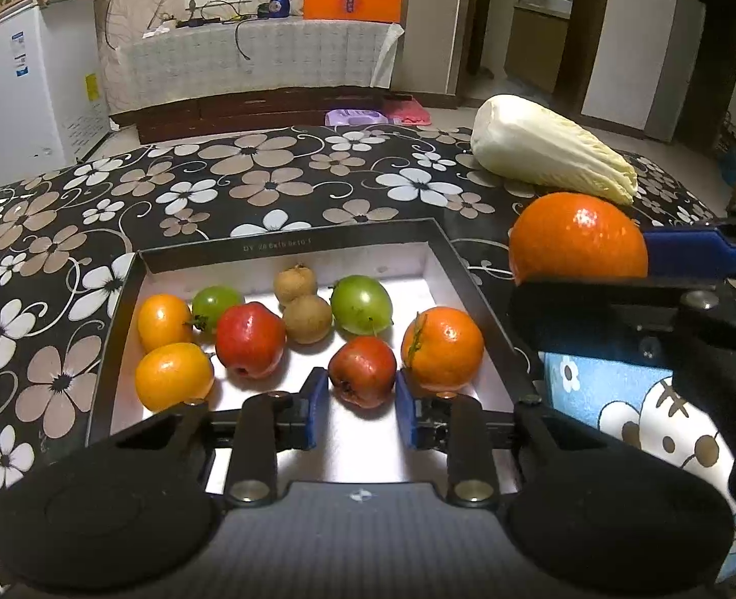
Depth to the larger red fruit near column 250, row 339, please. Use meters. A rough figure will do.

Around 0.16 meters.

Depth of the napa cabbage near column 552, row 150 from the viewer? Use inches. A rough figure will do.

It's about 13 inches away.

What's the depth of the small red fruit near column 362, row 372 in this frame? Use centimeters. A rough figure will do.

Roughly 15 centimeters.

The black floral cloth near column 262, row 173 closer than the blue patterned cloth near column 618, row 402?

No.

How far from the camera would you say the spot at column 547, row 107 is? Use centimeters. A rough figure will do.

It's about 241 centimeters away.

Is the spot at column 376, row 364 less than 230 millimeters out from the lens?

Yes.

